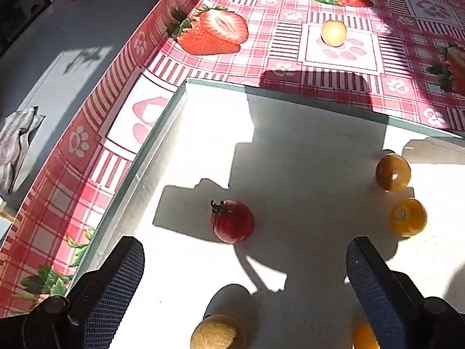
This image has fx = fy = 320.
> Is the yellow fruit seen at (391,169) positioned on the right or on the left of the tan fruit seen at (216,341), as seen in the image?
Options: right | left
right
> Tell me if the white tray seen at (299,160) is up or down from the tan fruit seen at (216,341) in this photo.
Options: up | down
up
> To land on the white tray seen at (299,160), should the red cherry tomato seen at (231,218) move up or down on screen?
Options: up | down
up
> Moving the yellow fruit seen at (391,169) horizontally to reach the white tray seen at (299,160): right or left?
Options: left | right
left
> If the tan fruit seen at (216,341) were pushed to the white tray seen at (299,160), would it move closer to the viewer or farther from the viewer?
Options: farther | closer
farther
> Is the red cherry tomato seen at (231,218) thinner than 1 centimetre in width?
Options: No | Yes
No
